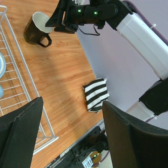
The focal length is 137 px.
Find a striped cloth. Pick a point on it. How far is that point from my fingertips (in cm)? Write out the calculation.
Where the fingertips would meet: pixel (72, 102), depth ≈ 14.9 cm
Striped cloth: pixel (96, 94), depth ≈ 69.3 cm
Ahead = object depth − fingertip depth = 69.3 − 14.9 = 54.4 cm
Right of the fingertips ≈ 12.2 cm
Down from the fingertips ≈ 2.9 cm
Straight-line distance = √(ahead² + right² + down²) = √(54.4² + 12.2² + 2.9²) = 55.8 cm
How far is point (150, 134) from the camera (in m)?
0.059
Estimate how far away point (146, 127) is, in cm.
7.7
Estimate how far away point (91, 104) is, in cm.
66.0
